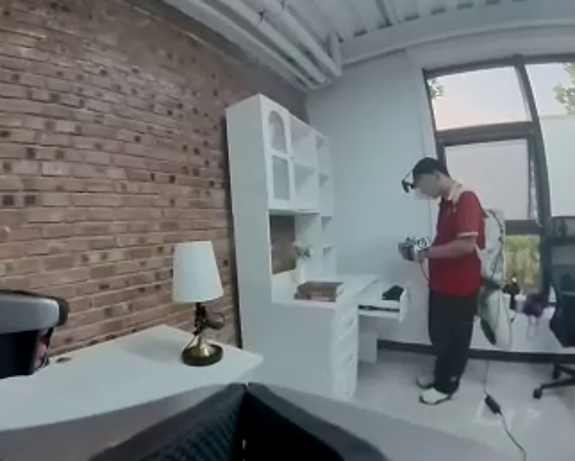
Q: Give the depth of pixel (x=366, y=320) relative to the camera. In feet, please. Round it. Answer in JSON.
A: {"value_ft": 7}
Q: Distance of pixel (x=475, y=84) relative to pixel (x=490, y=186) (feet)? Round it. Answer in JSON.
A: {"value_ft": 3}
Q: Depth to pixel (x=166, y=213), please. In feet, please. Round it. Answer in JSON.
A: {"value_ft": 4}
